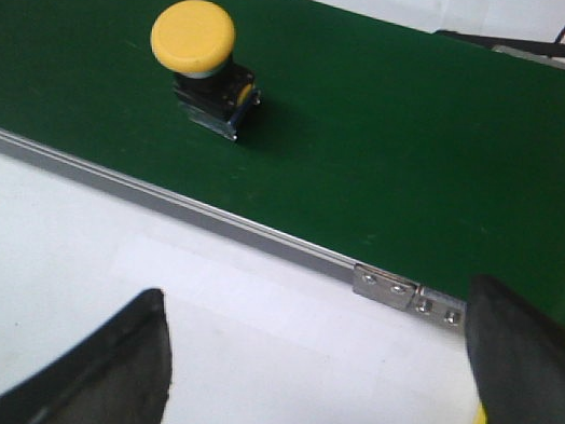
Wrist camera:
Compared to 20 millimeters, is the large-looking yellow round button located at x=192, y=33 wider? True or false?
true
